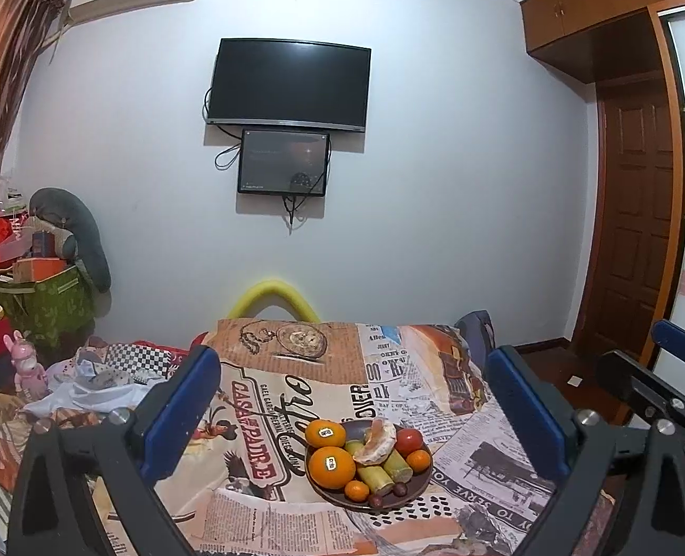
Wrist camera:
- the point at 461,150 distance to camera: 153.3 centimeters.
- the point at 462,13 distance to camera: 131.4 centimeters.
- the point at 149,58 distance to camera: 111.4 centimeters.
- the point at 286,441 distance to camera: 48.4 centimeters.
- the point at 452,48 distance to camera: 137.1 centimeters.
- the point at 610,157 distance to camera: 151.6 centimeters.
